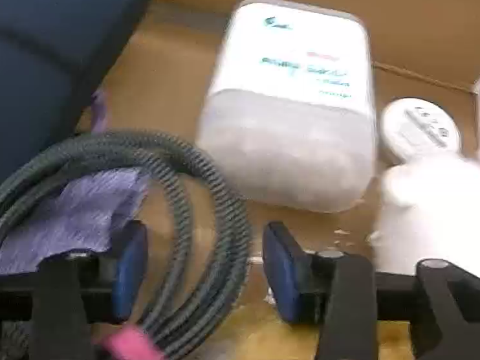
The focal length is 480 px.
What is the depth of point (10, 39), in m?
0.175
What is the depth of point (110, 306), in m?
0.094
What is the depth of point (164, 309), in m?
0.118
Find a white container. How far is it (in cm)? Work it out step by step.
Position in the image: (286, 122)
Endpoints: (209, 88), (374, 121)
Apparent size = √((374 - 209)² + (121 - 88)²) = 168 px
Physical size ≈ 6.1 cm
Depth = focal length · physical size / apparent size = 480 · 6.1 / 168 = 17.4 cm
